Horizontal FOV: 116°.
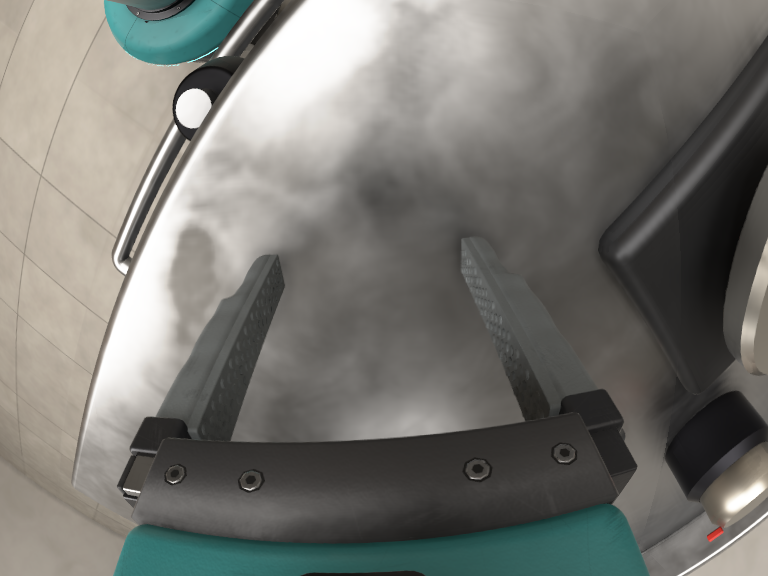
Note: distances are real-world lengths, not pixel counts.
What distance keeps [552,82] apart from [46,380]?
2378 mm

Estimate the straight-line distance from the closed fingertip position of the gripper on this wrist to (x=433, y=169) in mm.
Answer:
50

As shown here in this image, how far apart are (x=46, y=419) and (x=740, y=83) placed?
2.910 metres

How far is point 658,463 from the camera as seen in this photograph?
0.310 m

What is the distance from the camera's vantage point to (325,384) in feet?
0.726

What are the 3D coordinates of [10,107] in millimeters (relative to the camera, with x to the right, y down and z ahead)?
(-1390, -672, 794)

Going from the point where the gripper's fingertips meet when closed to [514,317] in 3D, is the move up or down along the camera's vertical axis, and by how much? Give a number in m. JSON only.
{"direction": "down", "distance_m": 0.020}

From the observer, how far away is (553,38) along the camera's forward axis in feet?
0.430

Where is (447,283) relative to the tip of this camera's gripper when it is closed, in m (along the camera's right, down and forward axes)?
(0.038, 0.009, 0.022)

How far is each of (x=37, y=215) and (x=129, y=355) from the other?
1.462 meters

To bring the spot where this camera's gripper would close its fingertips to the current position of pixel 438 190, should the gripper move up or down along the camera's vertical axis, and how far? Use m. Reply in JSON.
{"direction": "up", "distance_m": 0.033}

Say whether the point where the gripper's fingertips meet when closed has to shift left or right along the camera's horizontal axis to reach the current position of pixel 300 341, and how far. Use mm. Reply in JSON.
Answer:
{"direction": "left", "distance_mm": 40}

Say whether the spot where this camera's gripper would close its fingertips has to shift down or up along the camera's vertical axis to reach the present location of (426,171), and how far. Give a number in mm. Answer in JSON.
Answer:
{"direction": "up", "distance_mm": 40}

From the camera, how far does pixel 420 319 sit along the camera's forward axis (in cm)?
20.0

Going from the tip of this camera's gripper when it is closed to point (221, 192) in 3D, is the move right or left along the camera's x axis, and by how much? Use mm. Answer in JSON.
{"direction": "left", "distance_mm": 70}

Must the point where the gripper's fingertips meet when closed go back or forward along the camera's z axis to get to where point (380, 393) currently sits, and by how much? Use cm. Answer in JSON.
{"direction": "forward", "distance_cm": 5.9}

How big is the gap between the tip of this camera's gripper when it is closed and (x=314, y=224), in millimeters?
32

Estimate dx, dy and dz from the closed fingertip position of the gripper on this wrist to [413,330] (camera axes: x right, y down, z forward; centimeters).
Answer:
(2.2, 3.5, 3.6)

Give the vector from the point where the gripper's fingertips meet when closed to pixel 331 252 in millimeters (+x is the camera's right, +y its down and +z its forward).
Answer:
(-19, -5, 12)

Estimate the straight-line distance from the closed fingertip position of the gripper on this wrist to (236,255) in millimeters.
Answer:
69
